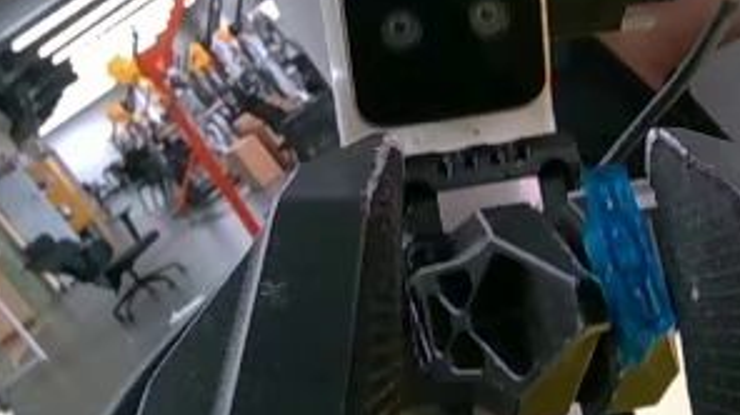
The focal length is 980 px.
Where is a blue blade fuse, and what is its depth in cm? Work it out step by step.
Position in the image: (621, 246)
Endpoints: (595, 169), (651, 348)
Span in pixels = sqrt((651 - 595)**2 + (348 - 169)**2) = 188 px
Physical span ~ 2.1 cm
Depth = focal length * physical span / span in pixels = 980 * 2.1 / 188 = 10.9 cm
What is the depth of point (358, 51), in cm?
19.8
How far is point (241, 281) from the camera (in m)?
0.072
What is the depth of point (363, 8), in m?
0.196
